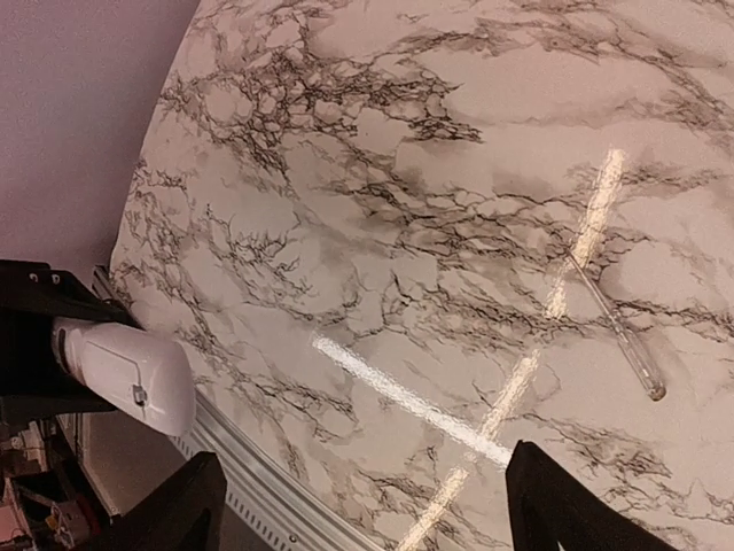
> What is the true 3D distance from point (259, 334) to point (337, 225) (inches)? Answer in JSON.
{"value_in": 5.9}
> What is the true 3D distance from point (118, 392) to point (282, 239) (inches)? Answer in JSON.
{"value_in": 10.5}
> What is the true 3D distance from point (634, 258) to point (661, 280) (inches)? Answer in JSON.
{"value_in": 1.0}
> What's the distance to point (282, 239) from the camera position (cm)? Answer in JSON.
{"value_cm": 40.3}
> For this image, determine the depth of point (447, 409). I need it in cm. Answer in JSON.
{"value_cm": 30.7}
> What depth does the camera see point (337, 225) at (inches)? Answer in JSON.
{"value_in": 14.5}
